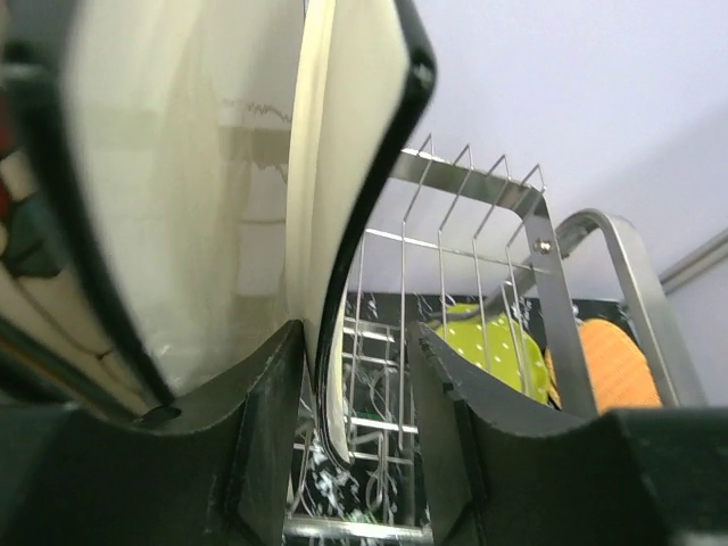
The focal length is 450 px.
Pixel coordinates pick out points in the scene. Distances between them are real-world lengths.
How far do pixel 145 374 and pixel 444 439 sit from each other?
0.10m

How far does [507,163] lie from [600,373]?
411mm

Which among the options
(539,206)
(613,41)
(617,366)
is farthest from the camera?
(617,366)

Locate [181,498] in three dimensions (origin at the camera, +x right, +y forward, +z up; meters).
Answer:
(-0.023, 0.055, -0.028)

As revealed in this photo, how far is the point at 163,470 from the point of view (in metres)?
0.05

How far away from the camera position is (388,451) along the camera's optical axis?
1.878 ft

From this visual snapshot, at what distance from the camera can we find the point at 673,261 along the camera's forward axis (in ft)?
2.48

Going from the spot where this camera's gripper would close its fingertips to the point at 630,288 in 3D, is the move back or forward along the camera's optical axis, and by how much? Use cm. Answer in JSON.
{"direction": "forward", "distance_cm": 9.3}

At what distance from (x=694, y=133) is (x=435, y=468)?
577 mm

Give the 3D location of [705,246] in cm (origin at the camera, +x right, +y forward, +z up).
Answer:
(55.9, 72.0, 5.1)

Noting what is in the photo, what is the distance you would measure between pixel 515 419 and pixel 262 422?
0.05 metres

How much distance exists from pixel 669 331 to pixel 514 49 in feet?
0.93

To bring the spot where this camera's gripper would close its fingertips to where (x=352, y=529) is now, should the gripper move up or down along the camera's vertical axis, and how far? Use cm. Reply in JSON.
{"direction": "down", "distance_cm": 8.5}

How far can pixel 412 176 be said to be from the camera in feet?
1.16

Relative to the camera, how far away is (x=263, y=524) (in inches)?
3.46

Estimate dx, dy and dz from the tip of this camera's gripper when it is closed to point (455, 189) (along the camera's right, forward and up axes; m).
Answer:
(0.074, 0.208, 0.090)

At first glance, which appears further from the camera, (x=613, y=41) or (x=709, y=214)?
(x=709, y=214)

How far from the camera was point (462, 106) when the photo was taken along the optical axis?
1.418 ft

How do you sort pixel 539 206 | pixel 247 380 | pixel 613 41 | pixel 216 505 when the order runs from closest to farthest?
pixel 216 505
pixel 247 380
pixel 539 206
pixel 613 41

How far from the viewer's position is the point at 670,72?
1.409 ft

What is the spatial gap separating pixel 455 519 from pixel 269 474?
3.9 cm

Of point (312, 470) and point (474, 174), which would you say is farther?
point (312, 470)

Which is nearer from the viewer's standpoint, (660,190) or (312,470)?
(312,470)

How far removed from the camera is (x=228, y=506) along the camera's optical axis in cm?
6.7

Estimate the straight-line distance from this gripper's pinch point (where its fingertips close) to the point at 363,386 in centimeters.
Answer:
48.2

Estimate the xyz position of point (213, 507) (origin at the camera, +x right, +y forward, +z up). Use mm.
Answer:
(-22, 63, -33)

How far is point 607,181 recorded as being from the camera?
555 mm
